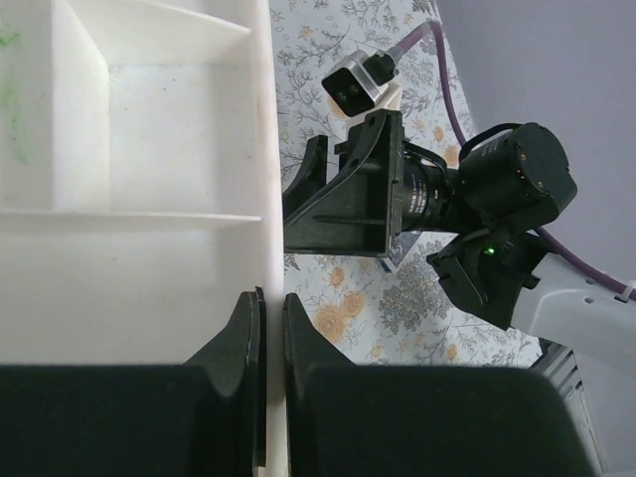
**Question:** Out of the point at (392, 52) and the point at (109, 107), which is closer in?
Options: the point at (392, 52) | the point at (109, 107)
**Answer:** the point at (109, 107)

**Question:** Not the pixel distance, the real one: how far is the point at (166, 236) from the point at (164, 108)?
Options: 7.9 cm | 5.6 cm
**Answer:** 5.6 cm

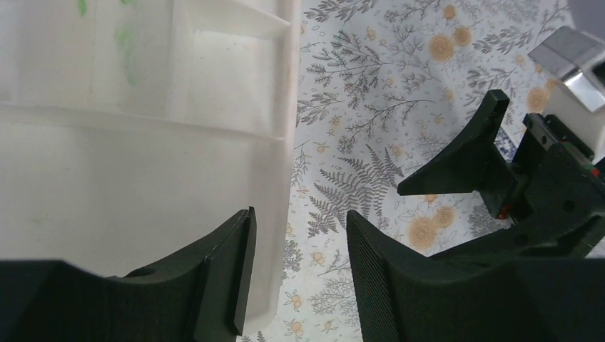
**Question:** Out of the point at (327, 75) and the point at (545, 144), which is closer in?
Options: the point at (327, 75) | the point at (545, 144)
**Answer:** the point at (545, 144)

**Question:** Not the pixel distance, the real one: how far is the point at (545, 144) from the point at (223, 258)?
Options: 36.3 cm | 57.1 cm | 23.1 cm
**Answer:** 23.1 cm

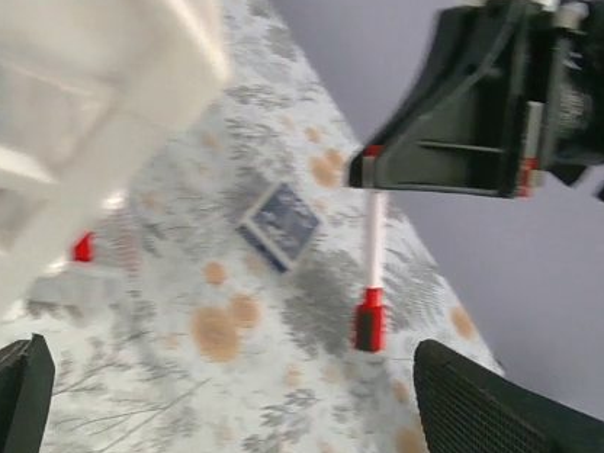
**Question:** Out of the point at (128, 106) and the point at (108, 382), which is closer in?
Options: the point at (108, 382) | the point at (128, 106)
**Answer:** the point at (128, 106)

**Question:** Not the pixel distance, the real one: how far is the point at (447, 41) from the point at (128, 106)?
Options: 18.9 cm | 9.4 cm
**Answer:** 18.9 cm

